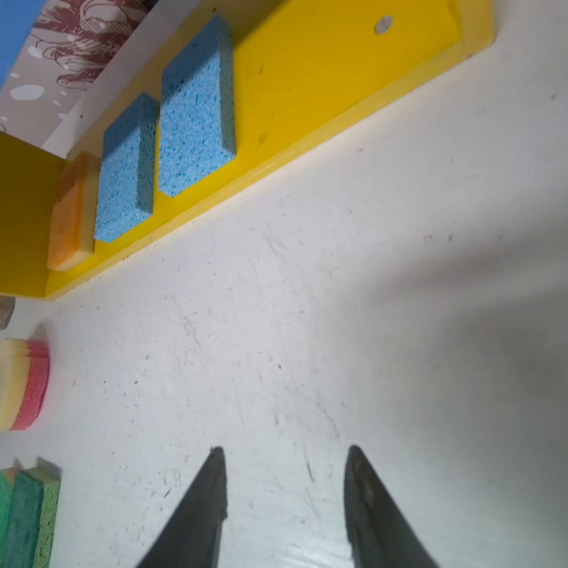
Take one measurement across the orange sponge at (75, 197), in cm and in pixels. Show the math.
True size ≈ 12.5 cm
Edge pixels: (68, 270), (80, 152)
Size in pixels = √((80 − 68)² + (270 − 152)²) = 119 px
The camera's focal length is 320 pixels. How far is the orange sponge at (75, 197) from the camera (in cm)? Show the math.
Depth = focal length × true size ÷ size in pixels = 320 × 12.5 ÷ 119 = 33.6 cm
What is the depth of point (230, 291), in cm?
22.2
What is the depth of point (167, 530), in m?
0.065
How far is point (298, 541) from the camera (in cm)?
16.0
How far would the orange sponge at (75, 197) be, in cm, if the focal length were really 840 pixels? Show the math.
Depth = focal length × true size ÷ size in pixels = 840 × 12.5 ÷ 119 = 88.2 cm
